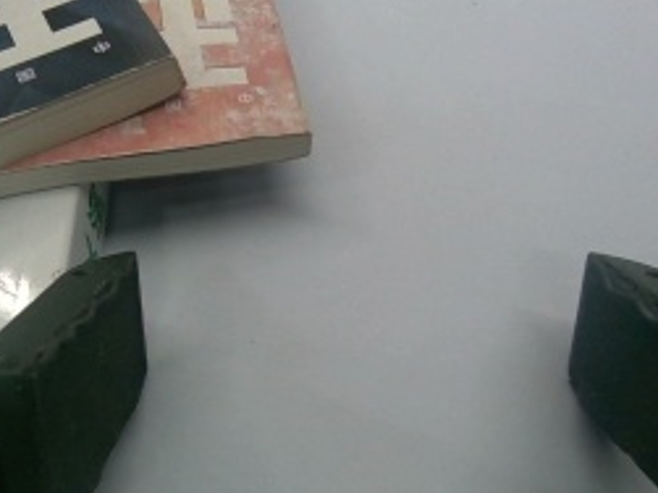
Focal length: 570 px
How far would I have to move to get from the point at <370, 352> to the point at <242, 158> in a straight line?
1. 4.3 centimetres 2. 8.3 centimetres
1
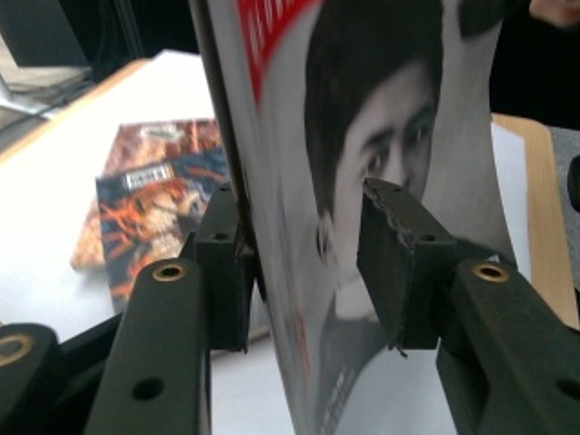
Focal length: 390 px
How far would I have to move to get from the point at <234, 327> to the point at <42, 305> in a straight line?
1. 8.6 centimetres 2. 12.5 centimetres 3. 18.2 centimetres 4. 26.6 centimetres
4
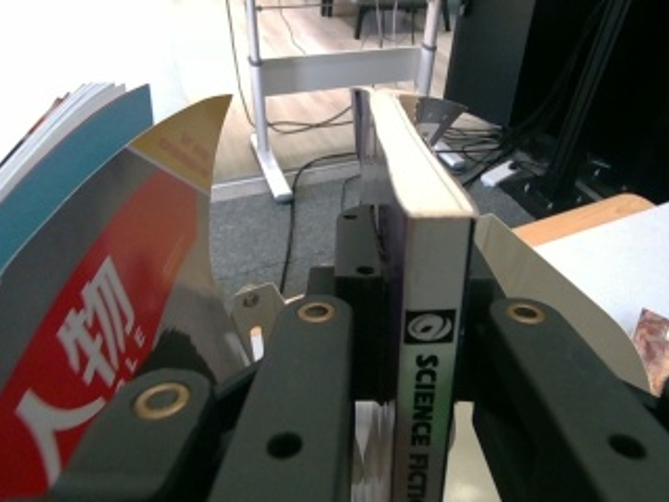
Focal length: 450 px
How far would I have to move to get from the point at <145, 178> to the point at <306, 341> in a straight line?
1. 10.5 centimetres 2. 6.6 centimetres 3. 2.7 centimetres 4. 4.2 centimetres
1
